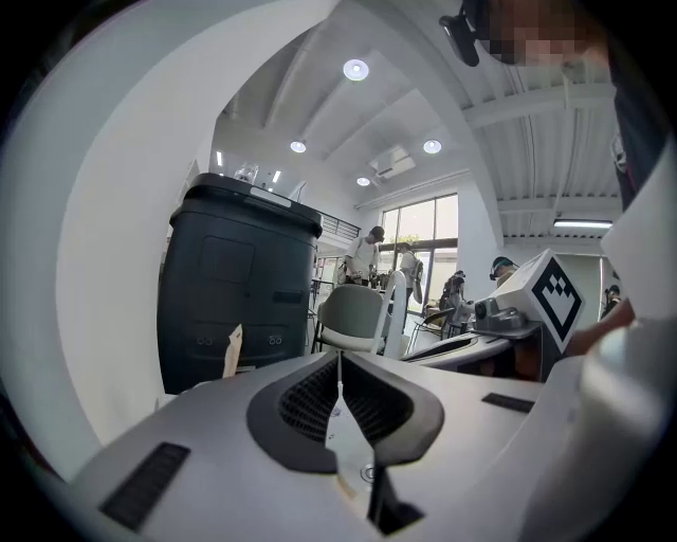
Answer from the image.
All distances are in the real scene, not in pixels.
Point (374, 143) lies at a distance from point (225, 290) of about 5.69 m.
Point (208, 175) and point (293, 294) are 0.46 m apart.
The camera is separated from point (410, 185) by 4.82 m.
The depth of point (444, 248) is 4.44 m.
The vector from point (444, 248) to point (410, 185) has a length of 2.41 m.
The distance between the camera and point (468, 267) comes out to 3.60 m.
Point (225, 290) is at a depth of 0.42 m.
